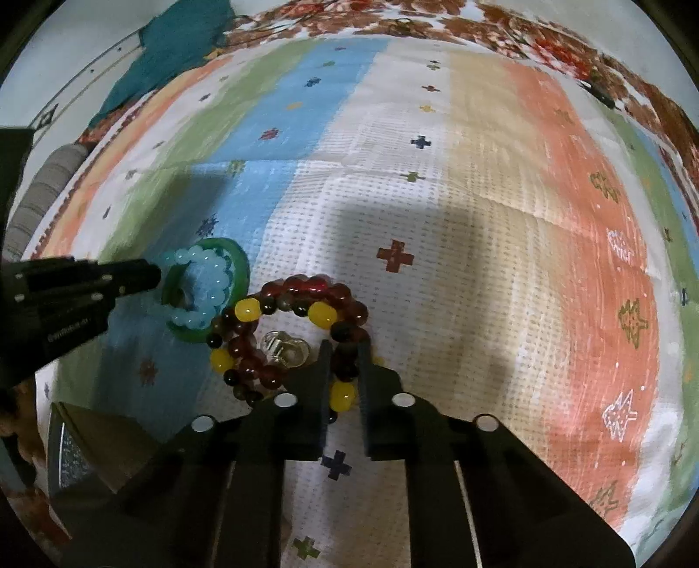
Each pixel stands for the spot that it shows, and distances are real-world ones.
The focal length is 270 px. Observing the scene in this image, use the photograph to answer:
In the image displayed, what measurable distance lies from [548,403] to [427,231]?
12.3cm

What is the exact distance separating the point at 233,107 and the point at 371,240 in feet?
0.911

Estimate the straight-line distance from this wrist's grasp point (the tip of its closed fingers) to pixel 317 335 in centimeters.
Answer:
2.2

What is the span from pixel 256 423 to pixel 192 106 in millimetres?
441

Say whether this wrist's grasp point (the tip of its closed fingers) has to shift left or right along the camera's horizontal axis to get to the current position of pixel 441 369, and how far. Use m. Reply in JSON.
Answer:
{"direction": "right", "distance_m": 0.045}

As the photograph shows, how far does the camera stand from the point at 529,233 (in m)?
0.144

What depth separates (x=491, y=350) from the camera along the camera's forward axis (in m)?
0.123

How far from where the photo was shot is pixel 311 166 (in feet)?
0.609

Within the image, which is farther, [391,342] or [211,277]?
[211,277]

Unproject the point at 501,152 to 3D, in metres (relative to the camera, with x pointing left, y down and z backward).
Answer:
(-0.126, -0.110, -0.176)

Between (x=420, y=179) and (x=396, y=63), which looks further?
(x=396, y=63)

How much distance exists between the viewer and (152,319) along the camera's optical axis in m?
0.157

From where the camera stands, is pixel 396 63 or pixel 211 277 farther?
pixel 396 63

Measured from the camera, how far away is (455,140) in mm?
186

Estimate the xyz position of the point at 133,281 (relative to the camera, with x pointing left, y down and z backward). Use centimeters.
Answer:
(13.6, -0.3, -13.0)

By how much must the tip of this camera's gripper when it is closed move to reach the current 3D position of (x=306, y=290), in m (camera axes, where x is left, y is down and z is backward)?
(0.023, -0.034, -0.011)

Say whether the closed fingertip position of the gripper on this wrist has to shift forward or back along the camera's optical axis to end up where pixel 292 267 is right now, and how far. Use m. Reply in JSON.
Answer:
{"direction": "forward", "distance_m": 0.025}

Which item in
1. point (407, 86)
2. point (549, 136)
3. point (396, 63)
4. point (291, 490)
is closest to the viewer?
point (291, 490)

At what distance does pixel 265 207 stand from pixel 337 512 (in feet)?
0.631

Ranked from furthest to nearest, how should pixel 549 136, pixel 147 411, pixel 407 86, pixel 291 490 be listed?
pixel 407 86 → pixel 549 136 → pixel 147 411 → pixel 291 490

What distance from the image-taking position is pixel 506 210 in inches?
5.94

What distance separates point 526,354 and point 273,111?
31.4cm

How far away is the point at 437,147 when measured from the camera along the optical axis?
0.184 metres

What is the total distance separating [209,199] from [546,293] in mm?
253

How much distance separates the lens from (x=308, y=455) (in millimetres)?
63

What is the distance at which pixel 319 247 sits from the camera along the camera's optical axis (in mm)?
156

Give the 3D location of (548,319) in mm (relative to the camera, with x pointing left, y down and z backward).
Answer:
(-115, 19, -123)
